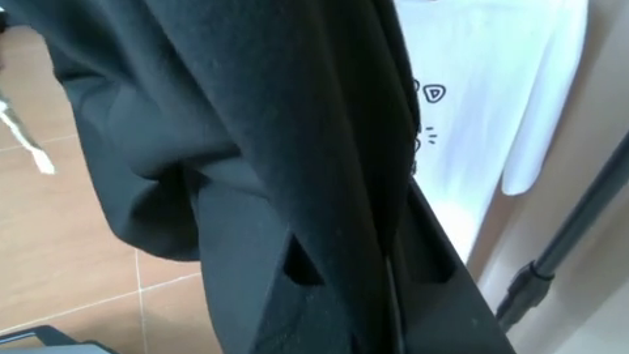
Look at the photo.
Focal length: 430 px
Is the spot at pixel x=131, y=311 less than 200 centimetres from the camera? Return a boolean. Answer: True
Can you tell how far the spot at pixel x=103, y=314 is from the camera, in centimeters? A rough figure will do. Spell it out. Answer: One hundred twenty centimetres.
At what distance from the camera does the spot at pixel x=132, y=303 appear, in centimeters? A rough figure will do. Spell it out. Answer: One hundred twenty-three centimetres.
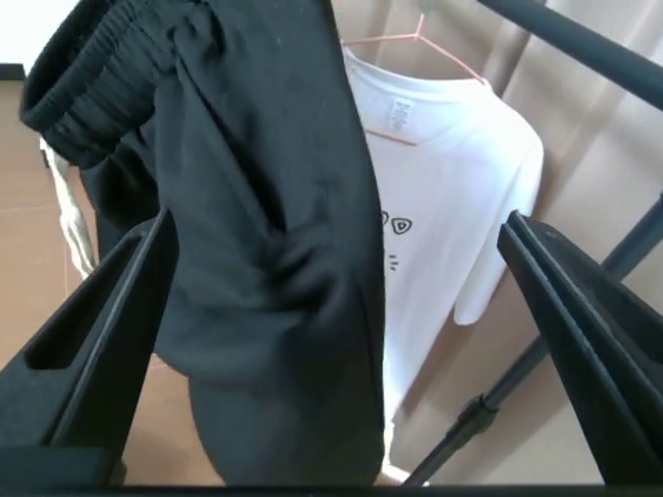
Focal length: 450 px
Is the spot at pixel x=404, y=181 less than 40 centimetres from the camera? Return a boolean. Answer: False
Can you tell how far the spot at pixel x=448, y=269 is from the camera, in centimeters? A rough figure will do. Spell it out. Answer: Seventy-eight centimetres.
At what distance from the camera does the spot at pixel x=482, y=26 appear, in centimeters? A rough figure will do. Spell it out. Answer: Seventy-one centimetres.
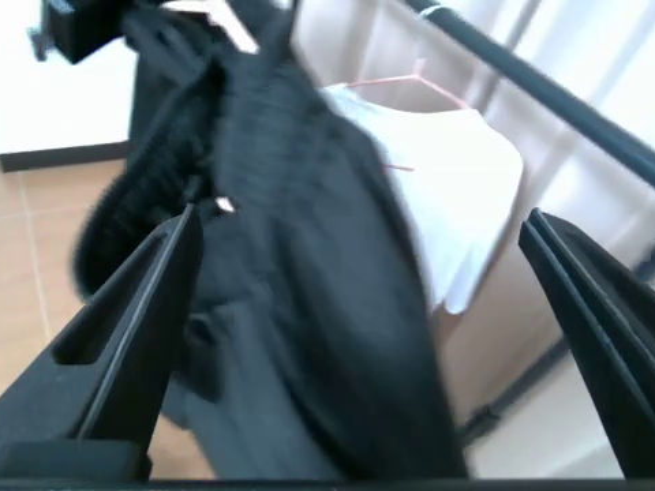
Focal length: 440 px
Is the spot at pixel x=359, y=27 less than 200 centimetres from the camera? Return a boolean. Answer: True
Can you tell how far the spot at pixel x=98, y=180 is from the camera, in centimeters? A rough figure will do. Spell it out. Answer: One hundred seventy-nine centimetres.
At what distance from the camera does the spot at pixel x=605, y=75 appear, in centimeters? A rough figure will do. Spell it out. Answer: Fifty-seven centimetres.
